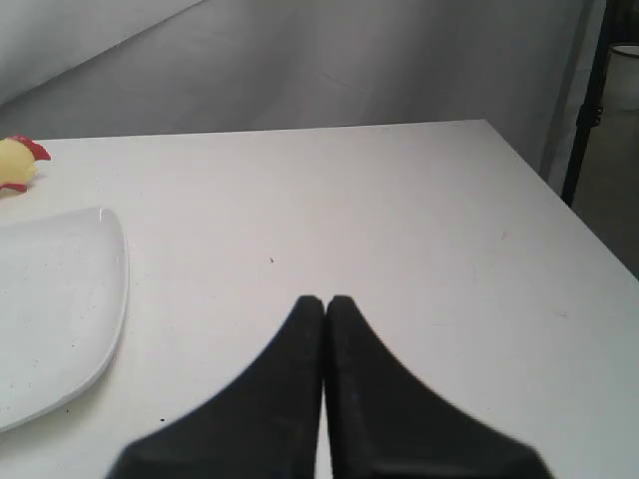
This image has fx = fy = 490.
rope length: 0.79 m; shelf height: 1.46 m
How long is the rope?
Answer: 0.79 m
Pixel [414, 121] — depth?
Answer: 97 centimetres
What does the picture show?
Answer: A white table with part of a white plate and a yellow and red toy at the left, a grey wall or panel behind, and dark gripper fingers in front.
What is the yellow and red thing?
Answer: It looks like a toy chicken, only partly in view.
Find the distance between pixel [174, 348] and the camera.
Answer: 36 centimetres
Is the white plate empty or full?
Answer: Empty
Let me know the depth of pixel [286, 21].
Answer: 85 centimetres
From the camera's point of view, is the plate at pixel [55, 304] or the spot at pixel [589, 100] farther away?
Answer: the spot at pixel [589, 100]
